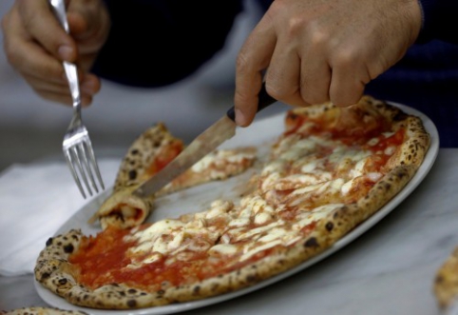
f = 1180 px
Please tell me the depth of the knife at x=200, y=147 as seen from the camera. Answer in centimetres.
88.2 centimetres

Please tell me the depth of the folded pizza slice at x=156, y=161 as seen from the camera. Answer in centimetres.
97.0 centimetres

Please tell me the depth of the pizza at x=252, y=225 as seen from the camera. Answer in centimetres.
79.6 centimetres

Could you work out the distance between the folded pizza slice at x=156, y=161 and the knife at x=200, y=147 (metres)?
0.096 metres

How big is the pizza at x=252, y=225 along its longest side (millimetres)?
268 millimetres

